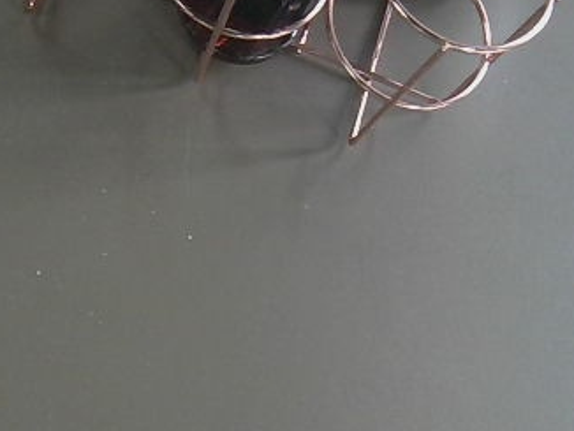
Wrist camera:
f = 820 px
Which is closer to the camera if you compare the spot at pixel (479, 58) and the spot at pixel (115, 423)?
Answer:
spot at pixel (115, 423)
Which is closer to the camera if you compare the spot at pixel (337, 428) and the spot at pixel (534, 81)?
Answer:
spot at pixel (337, 428)
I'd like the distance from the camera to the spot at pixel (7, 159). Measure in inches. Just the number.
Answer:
15.5
